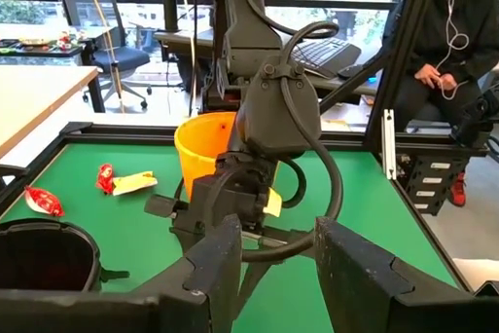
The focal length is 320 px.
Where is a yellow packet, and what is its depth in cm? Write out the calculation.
Pixel: (140, 180)
Edges: (115, 186), (155, 178)
Apparent span = sqrt((155 - 115)**2 + (186 - 178)**2) = 41 px
True span ~ 7.3 cm
Depth = focal length * true span / apparent span = 320 * 7.3 / 41 = 57.0 cm
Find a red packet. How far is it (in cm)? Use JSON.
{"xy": [43, 201], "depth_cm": 53.7}
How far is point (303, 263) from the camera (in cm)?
47.0
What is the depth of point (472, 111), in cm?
72.9
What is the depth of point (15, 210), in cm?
53.9
